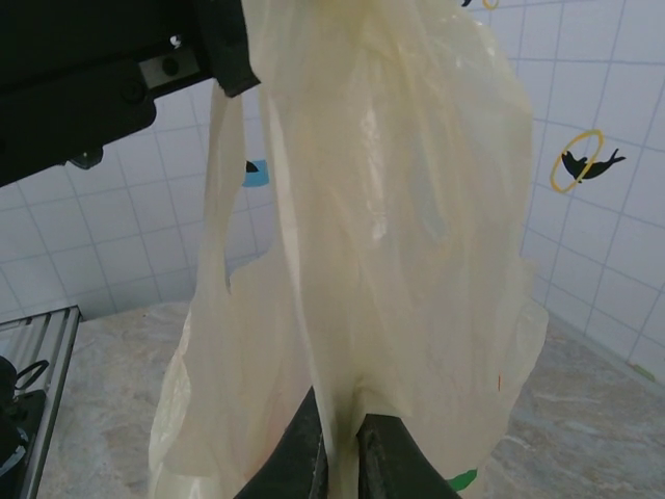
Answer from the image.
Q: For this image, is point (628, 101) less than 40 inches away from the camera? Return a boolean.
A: true
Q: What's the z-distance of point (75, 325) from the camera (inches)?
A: 27.2 inches
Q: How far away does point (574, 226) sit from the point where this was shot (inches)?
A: 24.0 inches
